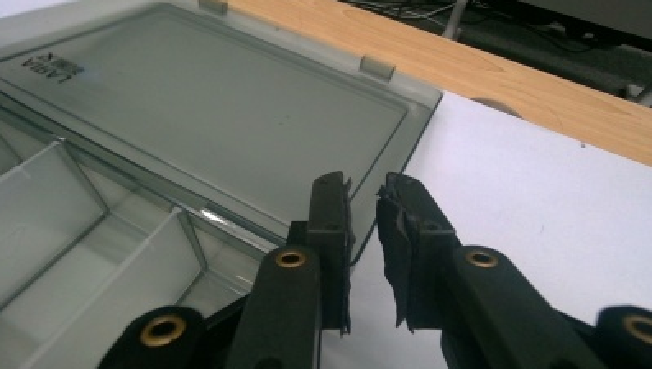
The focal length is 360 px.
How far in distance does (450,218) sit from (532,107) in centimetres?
14.2

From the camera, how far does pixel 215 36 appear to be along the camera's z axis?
0.221 meters

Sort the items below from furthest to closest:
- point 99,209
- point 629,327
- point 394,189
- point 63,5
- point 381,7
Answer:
point 381,7
point 63,5
point 99,209
point 394,189
point 629,327

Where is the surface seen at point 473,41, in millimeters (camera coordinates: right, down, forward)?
(634, -613, 1505)

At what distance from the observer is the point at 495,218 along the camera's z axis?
0.162 metres

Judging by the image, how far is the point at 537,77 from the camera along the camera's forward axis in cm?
26.9

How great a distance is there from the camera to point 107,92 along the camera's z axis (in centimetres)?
18.1

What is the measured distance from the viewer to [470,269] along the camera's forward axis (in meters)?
0.066

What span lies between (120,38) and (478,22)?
175.5 centimetres

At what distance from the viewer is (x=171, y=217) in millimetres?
99

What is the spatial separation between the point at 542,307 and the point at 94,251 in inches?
5.73

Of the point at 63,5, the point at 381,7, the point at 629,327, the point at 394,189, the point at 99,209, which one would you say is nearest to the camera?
the point at 629,327

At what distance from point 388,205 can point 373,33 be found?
231 millimetres

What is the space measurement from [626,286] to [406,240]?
13.2cm

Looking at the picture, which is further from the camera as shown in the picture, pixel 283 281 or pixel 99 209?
pixel 99 209

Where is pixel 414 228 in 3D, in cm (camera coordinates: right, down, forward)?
(1.9, 1.0, 7.8)

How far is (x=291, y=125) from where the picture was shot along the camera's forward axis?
184mm

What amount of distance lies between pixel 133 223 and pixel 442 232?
0.401 feet

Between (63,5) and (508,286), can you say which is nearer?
(508,286)

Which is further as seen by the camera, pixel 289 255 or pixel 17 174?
pixel 17 174

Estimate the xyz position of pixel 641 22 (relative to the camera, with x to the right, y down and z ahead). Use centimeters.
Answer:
(106.2, -54.8, 117.1)

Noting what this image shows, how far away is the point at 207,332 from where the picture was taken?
6.2 cm

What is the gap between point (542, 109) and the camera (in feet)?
0.806
